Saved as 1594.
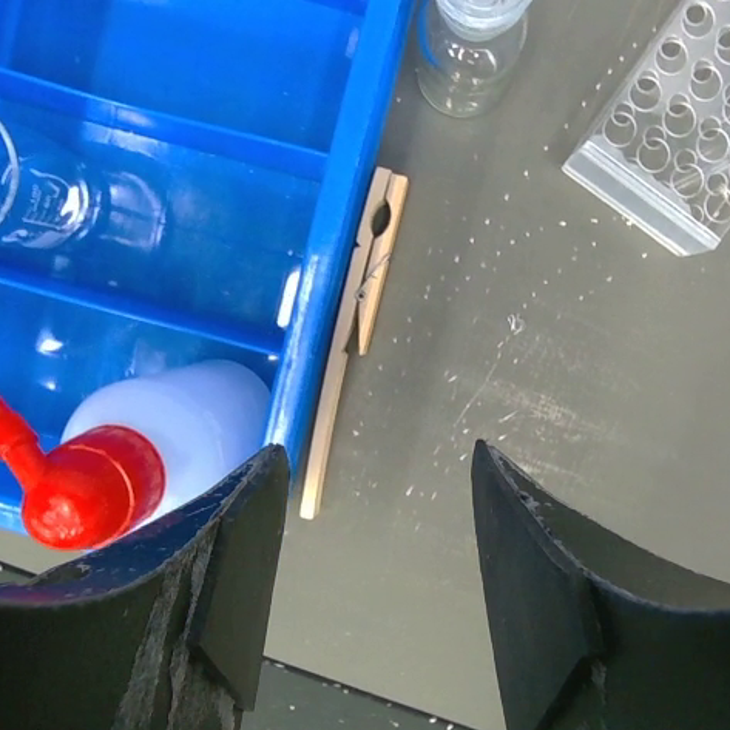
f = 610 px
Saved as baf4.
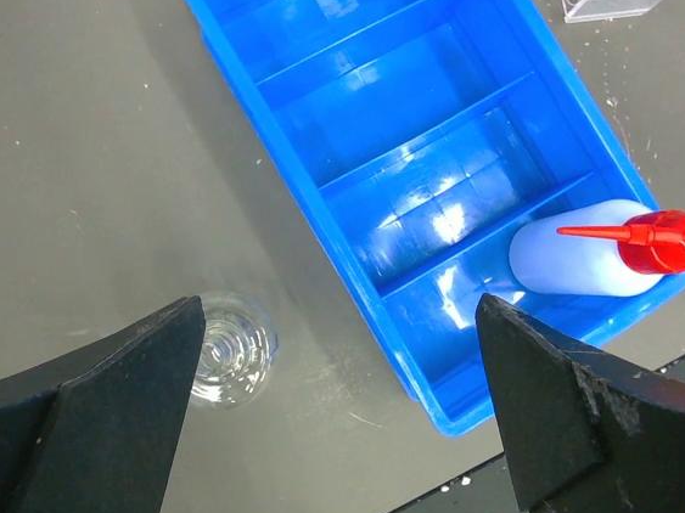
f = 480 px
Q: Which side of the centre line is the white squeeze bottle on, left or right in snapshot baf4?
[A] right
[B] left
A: A
